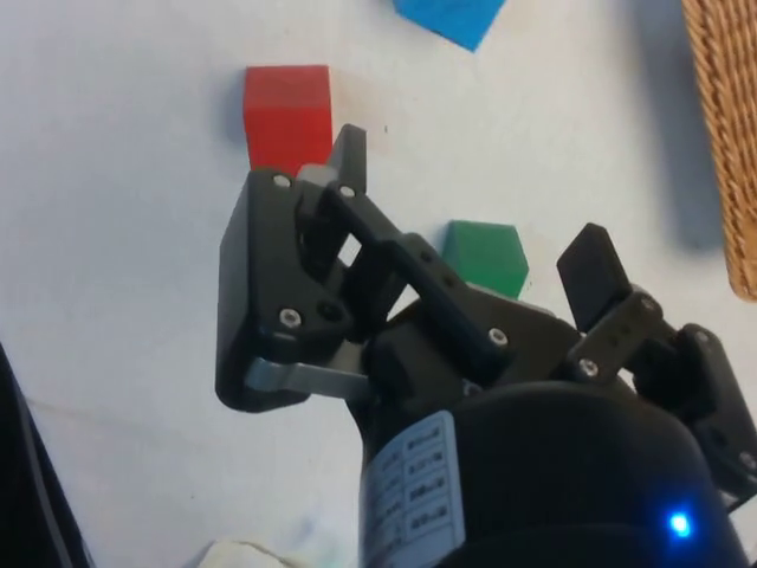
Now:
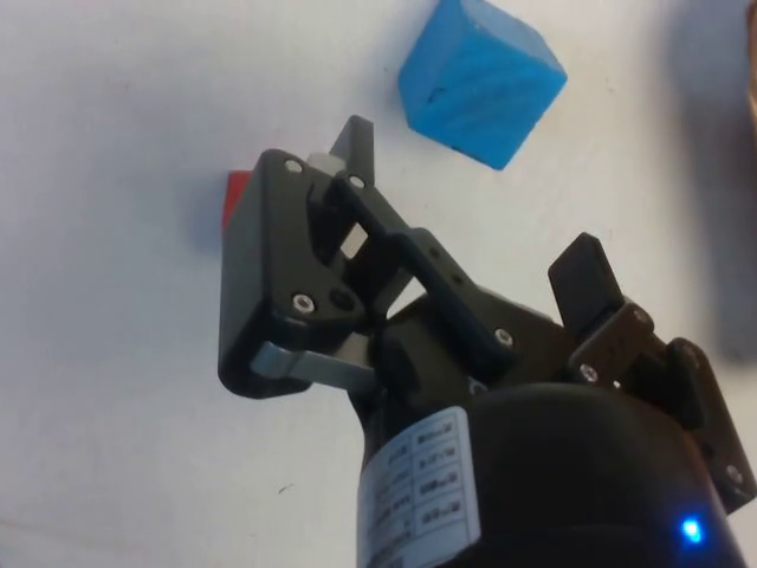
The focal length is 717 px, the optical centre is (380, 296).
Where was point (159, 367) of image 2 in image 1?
[186, 256]
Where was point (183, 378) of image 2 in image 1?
[208, 266]
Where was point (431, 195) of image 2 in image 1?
[419, 89]
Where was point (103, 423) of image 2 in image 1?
[138, 310]
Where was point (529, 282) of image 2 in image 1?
[507, 172]
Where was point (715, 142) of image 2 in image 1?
[662, 37]
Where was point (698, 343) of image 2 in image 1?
[659, 231]
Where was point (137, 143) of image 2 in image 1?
[168, 42]
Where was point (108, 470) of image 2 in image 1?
[142, 357]
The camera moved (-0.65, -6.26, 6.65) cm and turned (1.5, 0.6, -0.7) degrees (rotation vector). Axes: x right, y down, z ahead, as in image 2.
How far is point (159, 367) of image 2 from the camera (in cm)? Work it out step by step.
Same point in image 1: (186, 256)
Lens distortion: small
Without the rotation = (186, 256) rotated by (-1.5, -0.6, 0.7) degrees = (179, 272)
Parallax in y = 272 − 367 = -95 px
Pixels from centre = 272 − 296 = -24 px
Depth = (focal length × move down − pixels from centre × move ahead) / parallax = (717 × (-6.26) − (-24) × 6.65) / (-95) = (-4488.42 − (-159.6)) / (-95) = -4328.82 / (-95) = 45.6 cm
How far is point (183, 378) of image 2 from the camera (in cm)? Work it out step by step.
Same point in image 1: (208, 266)
Lens distortion: small
Without the rotation = (208, 266) rotated by (-1.5, -0.6, 0.7) degrees = (200, 283)
Parallax in y = 283 − 378 = -95 px
Pixels from centre = 283 − 296 = -13 px
Depth = (focal length × move down − pixels from centre × move ahead) / parallax = (717 × (-6.26) − (-13) × 6.65) / (-95) = (-4488.42 − (-86.45)) / (-95) = -4401.97 / (-95) = 46.3 cm
